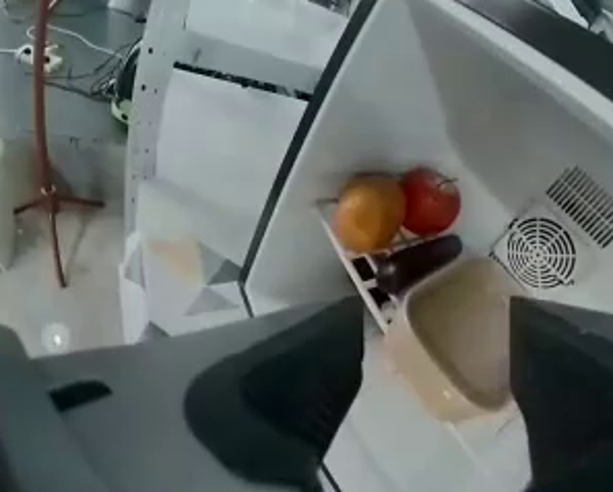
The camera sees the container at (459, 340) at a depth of 22.8 centimetres.
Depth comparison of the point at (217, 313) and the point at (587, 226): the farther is the point at (217, 313).
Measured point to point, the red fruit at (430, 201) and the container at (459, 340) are 16.0 centimetres apart.
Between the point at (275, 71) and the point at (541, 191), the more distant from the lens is the point at (275, 71).
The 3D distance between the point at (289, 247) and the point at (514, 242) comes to 26.4 centimetres.
